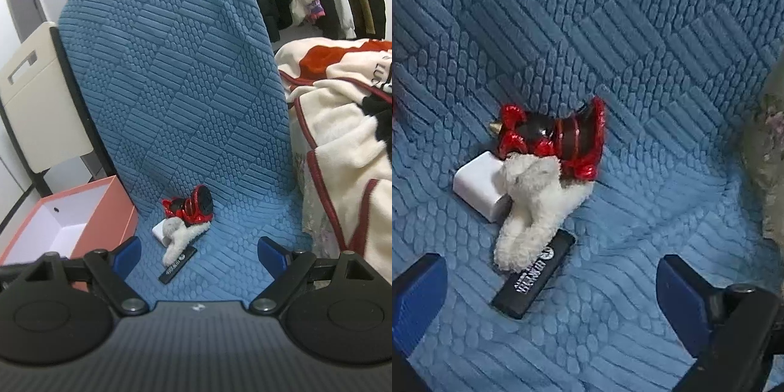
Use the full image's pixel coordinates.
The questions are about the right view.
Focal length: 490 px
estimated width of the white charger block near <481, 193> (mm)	48
